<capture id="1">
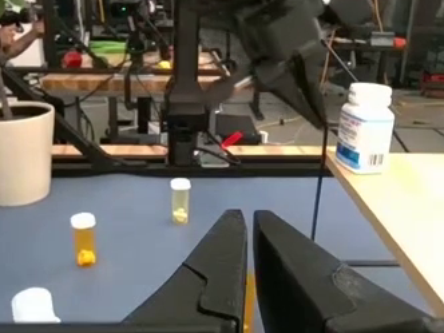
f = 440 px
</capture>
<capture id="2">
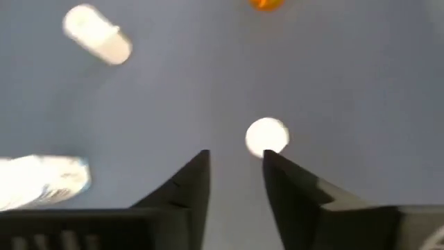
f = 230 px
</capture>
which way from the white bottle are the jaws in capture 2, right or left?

right

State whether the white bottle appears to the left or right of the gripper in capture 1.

right

